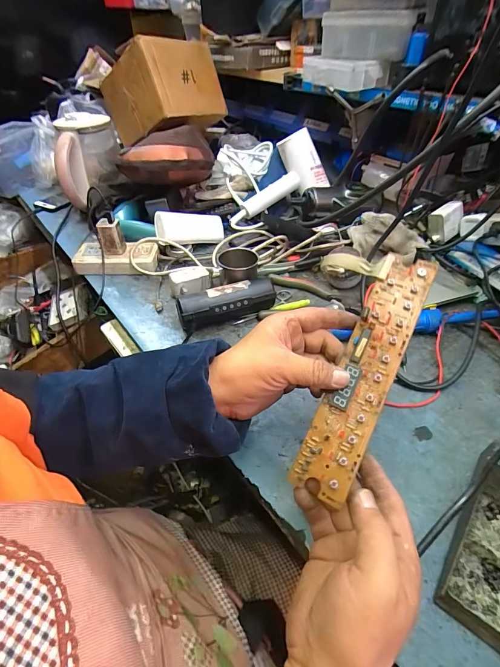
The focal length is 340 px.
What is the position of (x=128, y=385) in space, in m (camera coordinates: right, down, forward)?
(-0.116, 0.050, 0.325)

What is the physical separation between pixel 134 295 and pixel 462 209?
24.01 inches

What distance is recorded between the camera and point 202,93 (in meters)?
0.828

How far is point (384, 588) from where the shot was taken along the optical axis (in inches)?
8.38

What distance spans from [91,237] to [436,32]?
68.9 centimetres

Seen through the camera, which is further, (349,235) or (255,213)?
(255,213)

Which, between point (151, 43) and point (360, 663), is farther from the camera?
point (151, 43)

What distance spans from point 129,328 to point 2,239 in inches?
26.85

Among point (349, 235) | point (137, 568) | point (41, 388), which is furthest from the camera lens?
point (349, 235)

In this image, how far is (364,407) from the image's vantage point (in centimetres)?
30.5

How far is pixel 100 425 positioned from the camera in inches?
12.75

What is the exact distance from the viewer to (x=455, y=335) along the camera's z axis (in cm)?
51.8

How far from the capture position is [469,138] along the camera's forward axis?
2.349 feet

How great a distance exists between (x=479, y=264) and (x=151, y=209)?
623 millimetres

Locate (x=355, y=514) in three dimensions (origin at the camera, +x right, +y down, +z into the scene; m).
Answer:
(0.077, 0.132, 0.249)

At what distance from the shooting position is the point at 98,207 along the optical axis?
74.0 centimetres

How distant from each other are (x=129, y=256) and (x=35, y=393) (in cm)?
34.8

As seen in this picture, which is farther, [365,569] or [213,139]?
[213,139]

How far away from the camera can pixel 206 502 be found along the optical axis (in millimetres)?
1069

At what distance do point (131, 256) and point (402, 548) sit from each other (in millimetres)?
585

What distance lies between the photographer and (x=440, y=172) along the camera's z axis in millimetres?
777

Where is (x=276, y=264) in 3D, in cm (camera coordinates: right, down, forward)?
(4.9, -12.8, 63.3)

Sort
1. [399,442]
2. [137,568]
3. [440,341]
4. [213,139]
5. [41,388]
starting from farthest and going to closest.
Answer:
[213,139], [440,341], [399,442], [41,388], [137,568]
